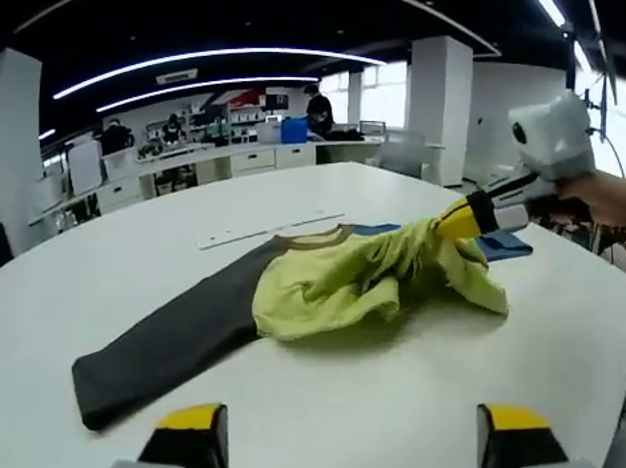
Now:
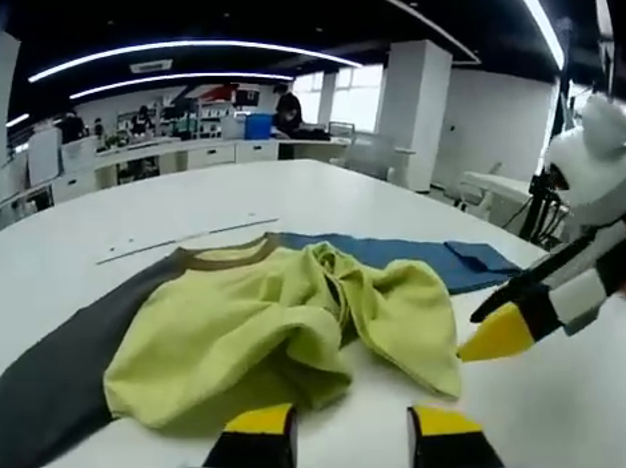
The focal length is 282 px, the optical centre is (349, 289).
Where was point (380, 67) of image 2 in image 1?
[404, 64]
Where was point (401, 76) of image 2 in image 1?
[425, 72]
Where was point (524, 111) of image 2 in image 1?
[547, 100]
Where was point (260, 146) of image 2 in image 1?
[298, 149]
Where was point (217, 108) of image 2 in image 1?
[246, 112]
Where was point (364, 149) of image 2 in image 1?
[397, 147]
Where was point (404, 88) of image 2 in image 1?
[429, 84]
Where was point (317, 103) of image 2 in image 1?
[345, 102]
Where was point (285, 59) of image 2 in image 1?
[310, 61]
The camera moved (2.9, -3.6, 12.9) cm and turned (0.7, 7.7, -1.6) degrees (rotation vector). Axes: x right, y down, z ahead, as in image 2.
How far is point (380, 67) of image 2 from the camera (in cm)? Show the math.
In image 1: (404, 64)
Lens distortion: too large to triangulate
Depth by eye ≈ 421.8 cm
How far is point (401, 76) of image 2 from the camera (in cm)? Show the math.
In image 1: (425, 72)
Lens distortion: too large to triangulate
Depth by eye ≈ 338.7 cm
